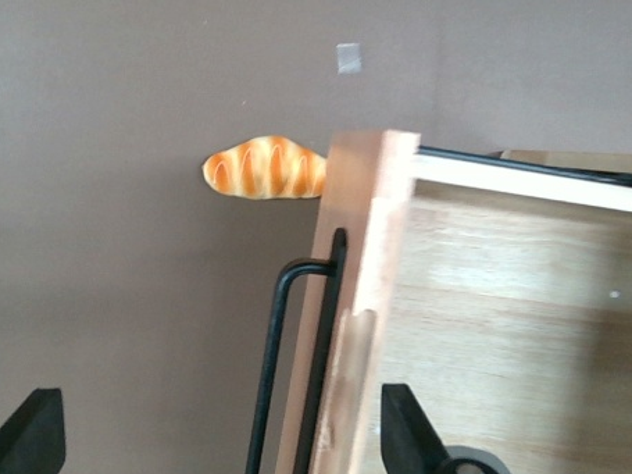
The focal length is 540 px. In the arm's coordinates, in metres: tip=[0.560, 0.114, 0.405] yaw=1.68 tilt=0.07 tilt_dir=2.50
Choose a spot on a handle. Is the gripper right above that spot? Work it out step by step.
Handle: pixel (267, 377)
Where the gripper would land: (226, 202)
Error right in the picture ≈ 0.025 m
Error up in the picture ≈ -0.069 m
Picture right, in the arm's axes = (cos(yaw), sin(yaw)) = (cos(1.68), sin(1.68)) = (-0.109, 0.994)
Picture up, in the arm's axes = (-sin(yaw), cos(yaw)) = (-0.994, -0.109)
Move = error right × picture right + error up × picture up = 0.025 × (-0.109, 0.994) + (-0.069) × (-0.994, -0.109) = (0.066, 0.032) m
New position = tip + move = (0.560, 0.114) + (0.066, 0.032) = (0.626, 0.146) m
Length of the move = √(0.066² + 0.032²) = 0.073 m
Lined up (within 0.02 m)? 0.073 ≥ 0.02, so no
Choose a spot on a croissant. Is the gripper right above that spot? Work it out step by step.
Croissant: pixel (264, 167)
Where the gripper would land: (226, 202)
Error right in the picture ≈ 0.037 m
Error up in the picture ≈ 0.038 m
Picture right, in the arm's axes = (cos(yaw), sin(yaw)) = (cos(1.68), sin(1.68)) = (-0.109, 0.994)
Picture up, in the arm's axes = (-sin(yaw), cos(yaw)) = (-0.994, -0.109)
Move = error right × picture right + error up × picture up = 0.037 × (-0.109, 0.994) + 0.038 × (-0.994, -0.109) = (-0.042, 0.033) m
New position = tip + move = (0.560, 0.114) + (-0.042, 0.033) = (0.518, 0.147) m
Length of the move = √((-0.042)² + 0.033²) = 0.053 m
Lined up (within 0.02 m)? 0.053 ≥ 0.02, so no
